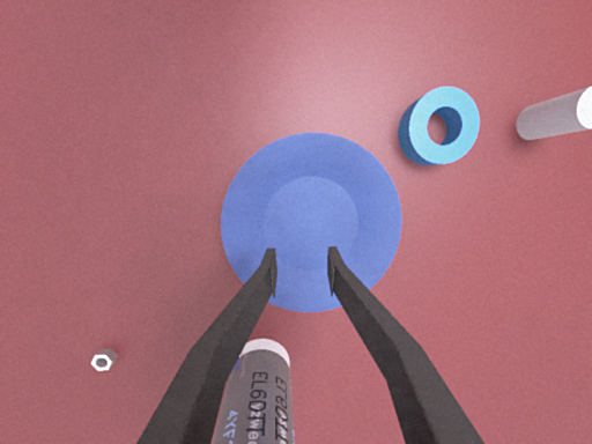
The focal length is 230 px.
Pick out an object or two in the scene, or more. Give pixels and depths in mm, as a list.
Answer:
- cylinder (556,116): 187 mm
- nut (102,362): 221 mm
- plate (311,215): 213 mm

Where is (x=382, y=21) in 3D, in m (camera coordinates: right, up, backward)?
(0.074, 0.172, -0.195)

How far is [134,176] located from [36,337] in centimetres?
18.2

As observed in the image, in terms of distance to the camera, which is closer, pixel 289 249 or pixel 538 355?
pixel 289 249

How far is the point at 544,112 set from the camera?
7.70 inches

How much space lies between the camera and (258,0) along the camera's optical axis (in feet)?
0.610

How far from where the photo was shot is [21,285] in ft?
0.679

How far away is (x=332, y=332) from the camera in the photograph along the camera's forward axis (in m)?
0.238

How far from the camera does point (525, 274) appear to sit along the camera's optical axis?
0.803 feet

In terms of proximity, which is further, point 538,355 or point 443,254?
point 538,355

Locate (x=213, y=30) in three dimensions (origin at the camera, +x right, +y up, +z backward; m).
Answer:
(-0.068, 0.157, -0.187)

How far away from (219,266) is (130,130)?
14.1 centimetres

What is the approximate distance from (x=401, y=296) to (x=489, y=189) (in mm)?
138

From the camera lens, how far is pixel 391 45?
0.653 ft

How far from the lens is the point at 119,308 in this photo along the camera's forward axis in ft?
0.713

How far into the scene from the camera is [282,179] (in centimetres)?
20.4

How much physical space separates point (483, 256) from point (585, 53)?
0.208 m

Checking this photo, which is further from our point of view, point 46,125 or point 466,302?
point 466,302
